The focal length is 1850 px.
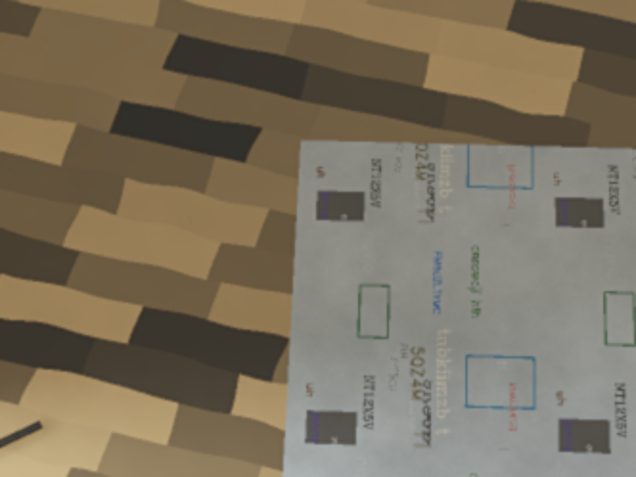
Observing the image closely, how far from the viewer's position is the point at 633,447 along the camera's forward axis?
90.4cm

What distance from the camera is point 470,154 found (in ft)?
3.220

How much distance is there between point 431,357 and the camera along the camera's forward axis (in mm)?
928

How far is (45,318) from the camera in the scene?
0.942 metres

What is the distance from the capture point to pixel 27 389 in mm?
924

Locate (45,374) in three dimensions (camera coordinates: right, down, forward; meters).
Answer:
(-0.137, 0.068, 0.928)

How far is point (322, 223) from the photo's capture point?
0.964 metres

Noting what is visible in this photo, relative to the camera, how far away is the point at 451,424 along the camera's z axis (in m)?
0.911

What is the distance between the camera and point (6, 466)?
0.906 m

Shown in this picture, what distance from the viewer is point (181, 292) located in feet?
3.110
